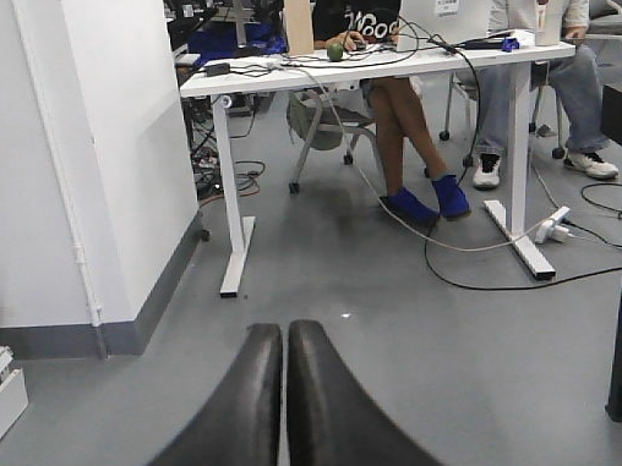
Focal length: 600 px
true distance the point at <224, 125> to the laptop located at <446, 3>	2.7 feet
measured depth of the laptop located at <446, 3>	6.5 feet
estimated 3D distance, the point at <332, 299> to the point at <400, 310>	0.8 feet
